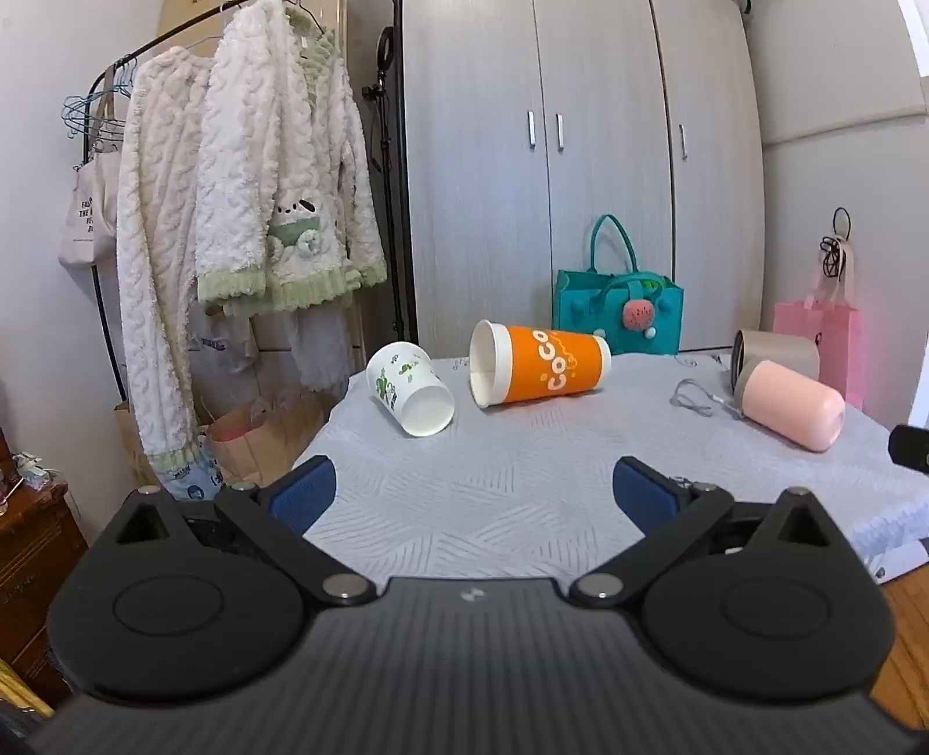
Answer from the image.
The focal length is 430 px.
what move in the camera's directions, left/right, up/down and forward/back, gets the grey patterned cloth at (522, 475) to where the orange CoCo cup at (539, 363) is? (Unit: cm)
right: 2.7 cm; up: 8.4 cm; forward: 9.4 cm

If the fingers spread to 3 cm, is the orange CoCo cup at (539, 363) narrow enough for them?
no

